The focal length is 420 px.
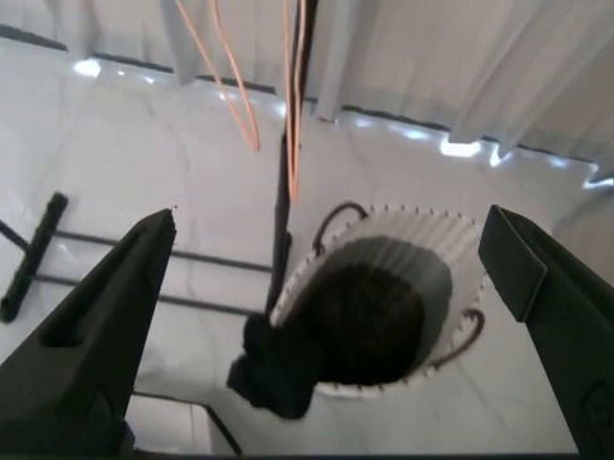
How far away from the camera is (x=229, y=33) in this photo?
4.516ft

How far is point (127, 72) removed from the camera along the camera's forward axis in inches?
59.85

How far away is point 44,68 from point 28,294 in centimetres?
87.1

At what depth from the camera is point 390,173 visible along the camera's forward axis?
146.3 cm

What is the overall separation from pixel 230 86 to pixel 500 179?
1.045 meters

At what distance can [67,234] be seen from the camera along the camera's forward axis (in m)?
1.225

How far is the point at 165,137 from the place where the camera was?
4.671 ft

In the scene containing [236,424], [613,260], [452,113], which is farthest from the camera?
[452,113]

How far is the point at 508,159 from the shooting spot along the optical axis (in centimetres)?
154.3

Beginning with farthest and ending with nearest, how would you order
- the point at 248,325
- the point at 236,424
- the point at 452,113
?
the point at 452,113, the point at 236,424, the point at 248,325

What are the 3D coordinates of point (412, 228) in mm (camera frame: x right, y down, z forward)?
(238, -4, 946)

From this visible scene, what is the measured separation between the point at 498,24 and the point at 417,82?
0.301m

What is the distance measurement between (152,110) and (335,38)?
0.695 m

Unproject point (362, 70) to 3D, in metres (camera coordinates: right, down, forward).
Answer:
(0.183, -0.530, 1.378)

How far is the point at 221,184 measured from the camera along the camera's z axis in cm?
137.0

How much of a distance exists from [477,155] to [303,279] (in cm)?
100.8

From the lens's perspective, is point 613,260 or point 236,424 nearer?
point 236,424

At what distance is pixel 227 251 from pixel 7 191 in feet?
2.381

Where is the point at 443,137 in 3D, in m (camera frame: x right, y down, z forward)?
(0.501, -0.343, 1.538)

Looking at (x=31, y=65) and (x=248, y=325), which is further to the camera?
(x=31, y=65)

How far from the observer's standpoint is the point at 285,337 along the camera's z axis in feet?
2.428

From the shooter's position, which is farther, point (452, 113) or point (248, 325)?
point (452, 113)

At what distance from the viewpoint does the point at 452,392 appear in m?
1.164
